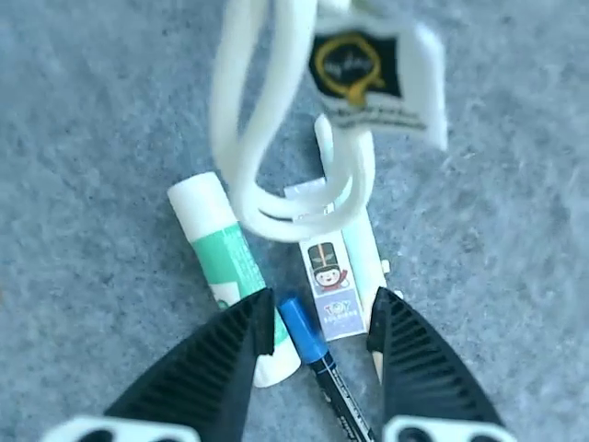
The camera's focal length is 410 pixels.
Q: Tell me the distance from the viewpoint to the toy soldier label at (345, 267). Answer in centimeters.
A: 15.1 centimeters.
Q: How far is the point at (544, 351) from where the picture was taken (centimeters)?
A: 16.6 centimeters.
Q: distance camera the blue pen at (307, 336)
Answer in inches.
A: 6.1 inches.
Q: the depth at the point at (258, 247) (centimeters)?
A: 16.4 centimeters.
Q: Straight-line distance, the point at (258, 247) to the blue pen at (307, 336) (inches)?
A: 1.6 inches.
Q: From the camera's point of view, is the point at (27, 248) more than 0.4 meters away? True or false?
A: False.
